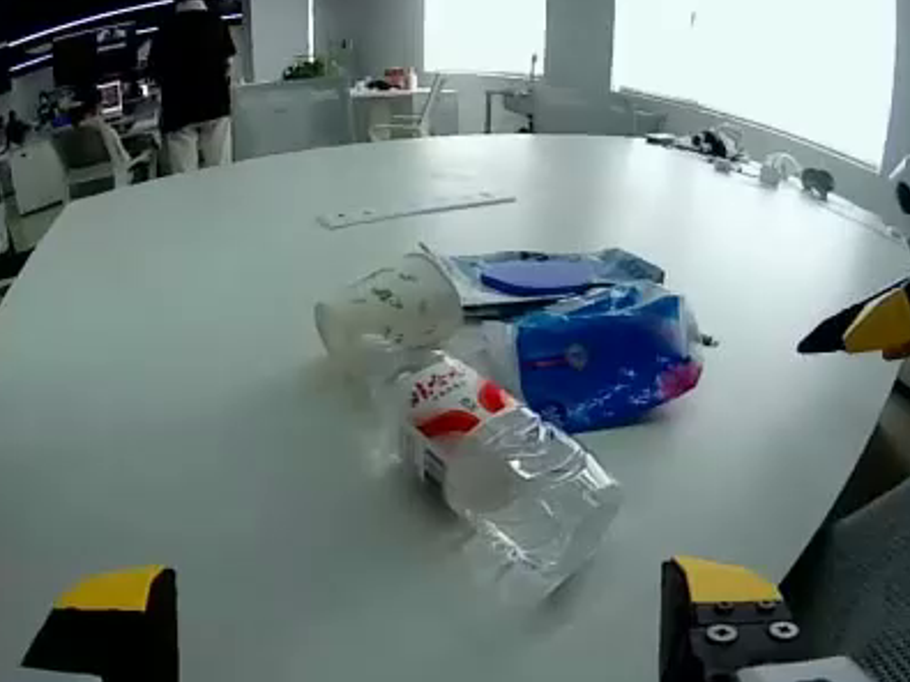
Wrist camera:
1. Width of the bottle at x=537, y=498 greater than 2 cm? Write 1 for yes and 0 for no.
1
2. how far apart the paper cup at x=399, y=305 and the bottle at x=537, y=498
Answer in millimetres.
The distance is about 160 mm.
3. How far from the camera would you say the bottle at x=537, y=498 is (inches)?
Roughly 8 in from the viewpoint.
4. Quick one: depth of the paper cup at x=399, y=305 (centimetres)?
The depth is 31 cm.
